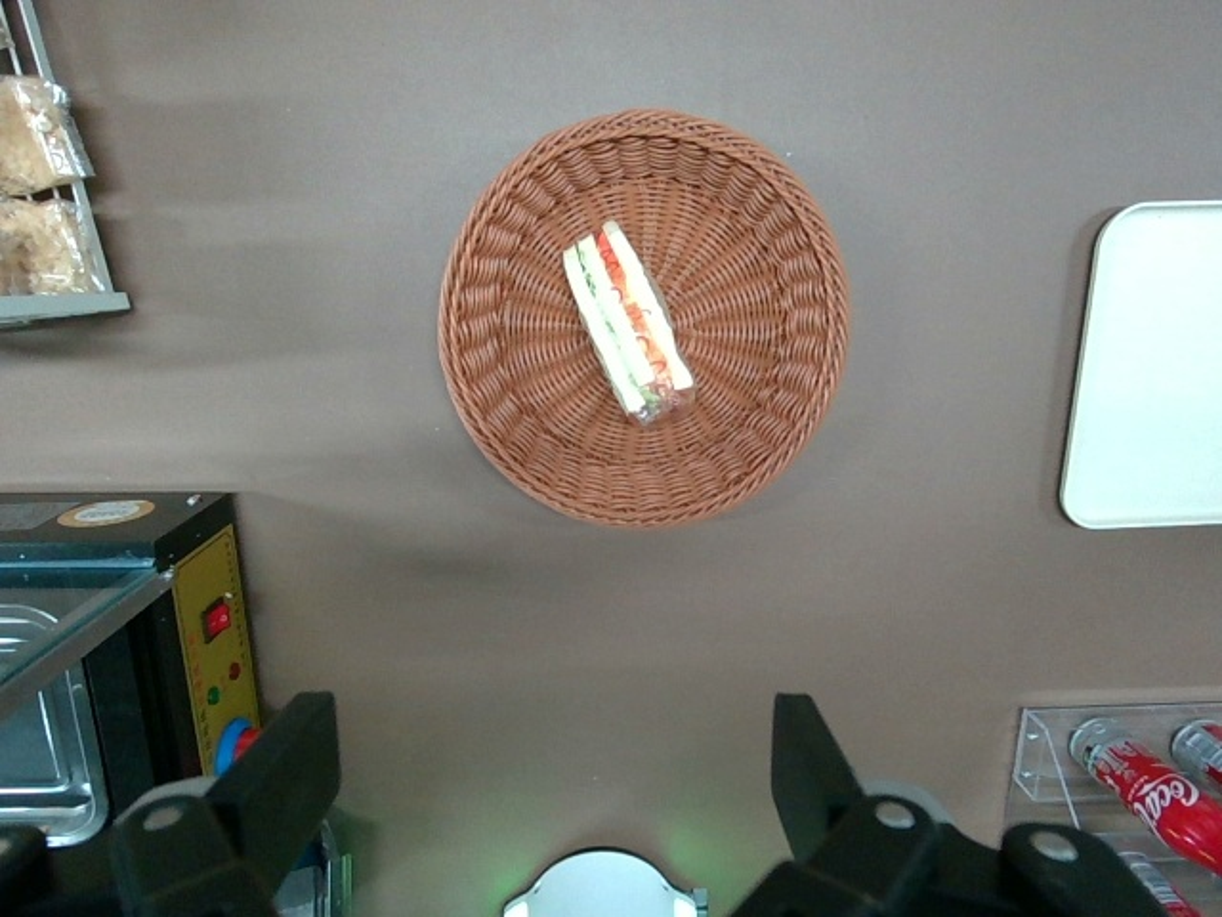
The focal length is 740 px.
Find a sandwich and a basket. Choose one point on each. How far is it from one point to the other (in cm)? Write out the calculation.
Sandwich: pixel (627, 325), depth ~ 48.3 cm
Basket: pixel (516, 383), depth ~ 57.5 cm
Difference across the image ~ 8.9 cm
Depth difference = 57.5 - 48.3 = 9.2 cm
Total distance = sqrt(difference across the image**2 + depth difference**2) = sqrt(8.9**2 + 9.2**2) = 12.8 cm
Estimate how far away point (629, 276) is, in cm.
50.0
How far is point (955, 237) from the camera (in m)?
0.571
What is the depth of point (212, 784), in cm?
11.5
